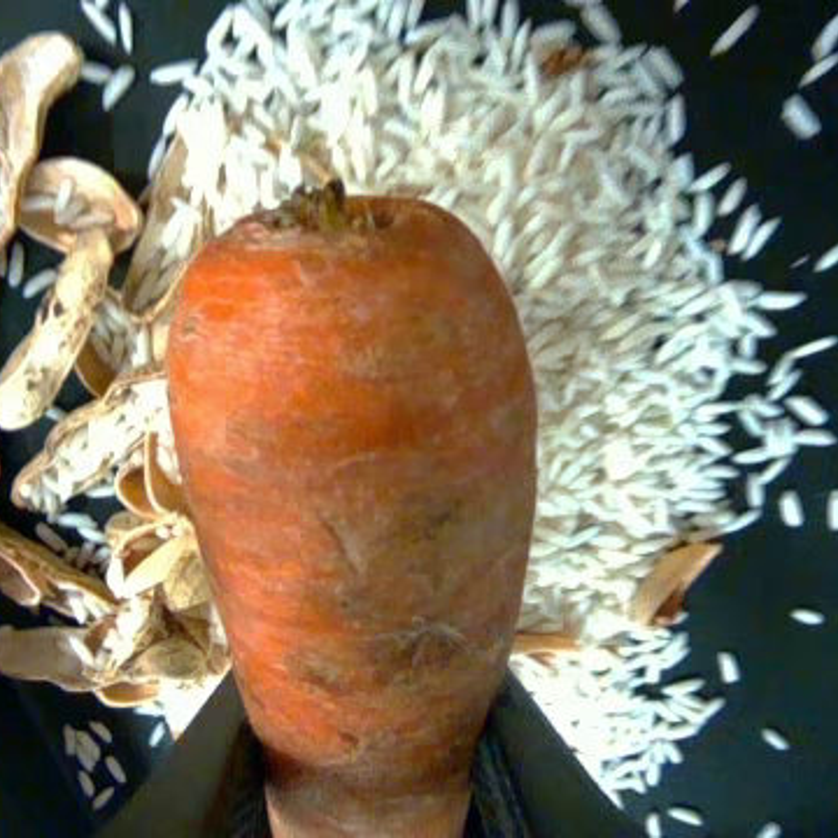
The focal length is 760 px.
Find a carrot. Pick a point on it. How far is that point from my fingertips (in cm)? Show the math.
Where the fingertips would meet: at (370, 688), depth: about 9.5 cm
Carrot: at (352, 387), depth: about 5.8 cm
Ahead = object depth - fingertip depth = 5.8 - 9.5 = -3.7 cm
Right of the fingertips: about -0.1 cm
Down from the fingertips: about -3.6 cm
Total distance = sqrt(ahead^2 + right^2 + down^2) = sqrt((-3.7)^2 + (-0.1)^2 + (-3.6)^2) = 5.2 cm
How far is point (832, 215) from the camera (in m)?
0.117
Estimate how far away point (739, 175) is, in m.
0.115
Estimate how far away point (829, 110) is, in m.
0.112
